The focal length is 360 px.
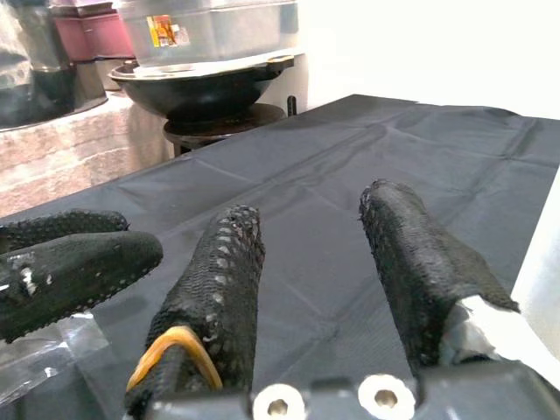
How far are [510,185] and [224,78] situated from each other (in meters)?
0.51

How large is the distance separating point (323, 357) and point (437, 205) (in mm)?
221

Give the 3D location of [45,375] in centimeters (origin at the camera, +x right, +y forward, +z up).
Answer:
(-13.7, 20.6, -9.8)

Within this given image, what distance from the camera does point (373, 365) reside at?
227mm

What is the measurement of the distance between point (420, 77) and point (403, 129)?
0.18 m

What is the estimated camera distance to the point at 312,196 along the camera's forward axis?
16.72 inches

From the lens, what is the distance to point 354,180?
0.45 m

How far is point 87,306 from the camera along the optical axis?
0.14m

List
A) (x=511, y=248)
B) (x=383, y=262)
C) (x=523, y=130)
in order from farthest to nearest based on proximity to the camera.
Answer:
(x=523, y=130)
(x=511, y=248)
(x=383, y=262)

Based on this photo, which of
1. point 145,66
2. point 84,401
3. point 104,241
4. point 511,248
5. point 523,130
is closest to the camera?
point 104,241

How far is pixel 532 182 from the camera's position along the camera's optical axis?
40.1 cm

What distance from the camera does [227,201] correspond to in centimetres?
41.1

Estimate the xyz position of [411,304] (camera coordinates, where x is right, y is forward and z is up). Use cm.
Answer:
(2.4, 6.6, -1.8)

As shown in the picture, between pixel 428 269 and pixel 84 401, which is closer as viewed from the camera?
pixel 428 269

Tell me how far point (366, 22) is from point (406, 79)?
146 millimetres

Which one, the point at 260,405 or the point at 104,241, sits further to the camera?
the point at 104,241

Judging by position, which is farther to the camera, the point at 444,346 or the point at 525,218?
the point at 525,218

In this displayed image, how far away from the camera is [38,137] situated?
0.74 metres

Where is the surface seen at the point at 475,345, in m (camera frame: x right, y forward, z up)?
(0.034, 0.062, -0.024)

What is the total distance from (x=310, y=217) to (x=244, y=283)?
0.32 meters

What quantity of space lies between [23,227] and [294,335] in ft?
0.57

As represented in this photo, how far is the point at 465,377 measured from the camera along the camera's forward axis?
5.7cm

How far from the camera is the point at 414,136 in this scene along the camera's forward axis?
554 mm
